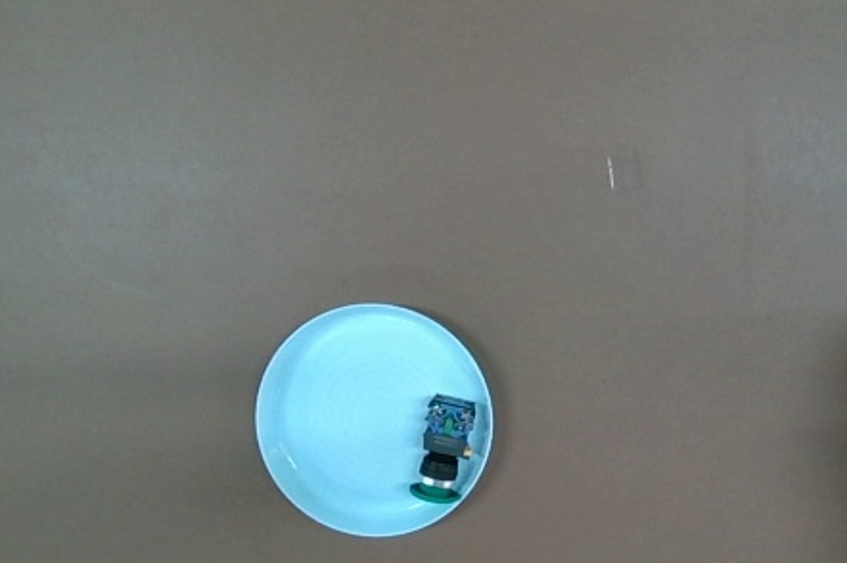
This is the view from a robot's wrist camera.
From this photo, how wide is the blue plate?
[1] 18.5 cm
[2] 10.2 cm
1
